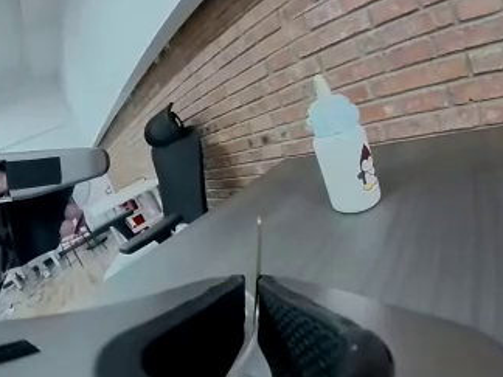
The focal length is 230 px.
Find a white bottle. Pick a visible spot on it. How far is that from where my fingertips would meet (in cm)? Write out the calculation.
Where the fingertips would meet: at (237, 271), depth ≈ 10.7 cm
White bottle: at (343, 154), depth ≈ 33.2 cm
Ahead = object depth - fingertip depth = 33.2 - 10.7 = 22.5 cm
Right of the fingertips ≈ 14.3 cm
Down from the fingertips ≈ -6.3 cm
Distance = √(ahead² + right² + down²) = √(22.5² + 14.3² + (-6.3)²) = 27.4 cm
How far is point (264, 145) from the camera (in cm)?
91.7
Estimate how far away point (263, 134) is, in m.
0.898
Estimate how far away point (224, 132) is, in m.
1.058
